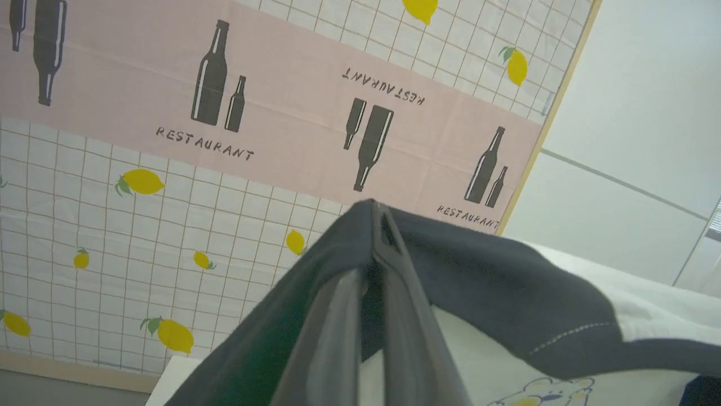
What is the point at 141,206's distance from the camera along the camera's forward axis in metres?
0.539

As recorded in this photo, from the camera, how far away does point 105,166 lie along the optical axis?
508mm

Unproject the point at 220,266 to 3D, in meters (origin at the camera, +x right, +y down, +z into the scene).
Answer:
(-0.298, 0.159, 0.598)

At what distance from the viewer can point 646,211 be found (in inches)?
39.78

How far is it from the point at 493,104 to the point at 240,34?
1.735ft

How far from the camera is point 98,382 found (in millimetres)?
636

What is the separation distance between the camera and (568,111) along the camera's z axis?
837 mm

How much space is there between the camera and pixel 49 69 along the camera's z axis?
0.450m

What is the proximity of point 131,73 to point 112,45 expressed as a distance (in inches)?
2.04

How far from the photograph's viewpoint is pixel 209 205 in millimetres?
559

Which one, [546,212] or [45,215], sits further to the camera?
[546,212]

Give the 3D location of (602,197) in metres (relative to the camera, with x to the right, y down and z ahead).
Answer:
(0.866, 0.017, 0.953)

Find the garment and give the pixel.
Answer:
[507,270]

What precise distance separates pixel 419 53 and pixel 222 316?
2.343 feet

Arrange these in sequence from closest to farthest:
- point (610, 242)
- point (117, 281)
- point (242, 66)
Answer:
point (242, 66) < point (117, 281) < point (610, 242)

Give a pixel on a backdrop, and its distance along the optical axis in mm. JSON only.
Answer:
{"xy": [141, 214], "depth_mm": 543}

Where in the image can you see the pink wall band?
(293, 96)

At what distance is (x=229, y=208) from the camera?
1.862 feet

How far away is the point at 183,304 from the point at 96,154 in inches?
13.95
